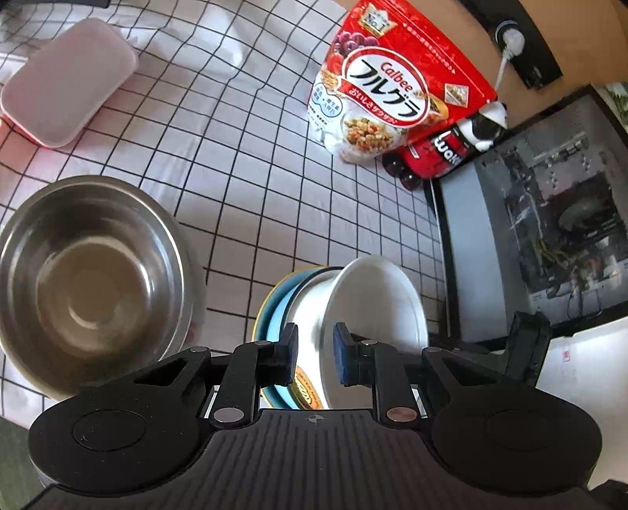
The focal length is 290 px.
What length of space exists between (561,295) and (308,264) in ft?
1.262

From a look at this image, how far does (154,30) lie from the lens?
0.884ft

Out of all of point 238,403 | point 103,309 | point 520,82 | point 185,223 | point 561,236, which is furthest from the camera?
point 520,82

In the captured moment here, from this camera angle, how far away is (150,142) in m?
0.279

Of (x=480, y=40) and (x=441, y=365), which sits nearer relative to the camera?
(x=441, y=365)

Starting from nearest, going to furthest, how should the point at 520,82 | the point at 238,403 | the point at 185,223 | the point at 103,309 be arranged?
the point at 238,403, the point at 103,309, the point at 185,223, the point at 520,82

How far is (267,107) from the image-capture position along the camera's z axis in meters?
0.398

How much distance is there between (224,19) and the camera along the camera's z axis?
293mm

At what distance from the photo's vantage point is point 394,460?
0.045 metres

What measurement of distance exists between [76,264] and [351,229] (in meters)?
0.345

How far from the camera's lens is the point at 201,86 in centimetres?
34.1

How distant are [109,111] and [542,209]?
617 millimetres

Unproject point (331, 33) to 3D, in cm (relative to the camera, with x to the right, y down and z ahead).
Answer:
(2.2, -35.8, 37.0)

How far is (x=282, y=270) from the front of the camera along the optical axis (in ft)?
1.085

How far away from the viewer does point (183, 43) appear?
11.67 inches

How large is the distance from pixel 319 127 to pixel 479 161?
1.054ft

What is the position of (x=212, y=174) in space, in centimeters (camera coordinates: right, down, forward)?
(-12.1, -9.5, 31.6)

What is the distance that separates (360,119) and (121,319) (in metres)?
0.384

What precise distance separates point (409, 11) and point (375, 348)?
0.386m

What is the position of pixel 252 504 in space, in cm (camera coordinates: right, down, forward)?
(-1.1, 4.1, 3.5)

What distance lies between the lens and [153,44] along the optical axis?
27.8 centimetres

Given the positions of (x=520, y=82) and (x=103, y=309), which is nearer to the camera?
(x=103, y=309)

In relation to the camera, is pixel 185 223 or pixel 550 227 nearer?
pixel 185 223
